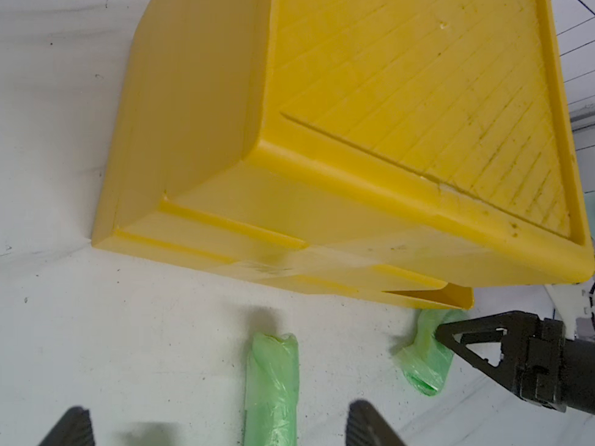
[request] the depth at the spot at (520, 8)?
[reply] The spot at (520, 8) sits 26.3 cm from the camera.
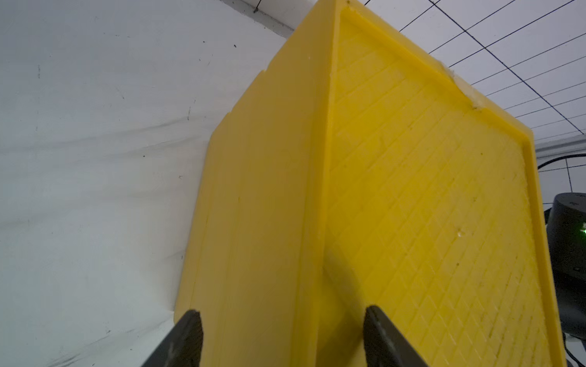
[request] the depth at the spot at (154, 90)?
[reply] The spot at (154, 90) sits 27.4 cm from the camera.
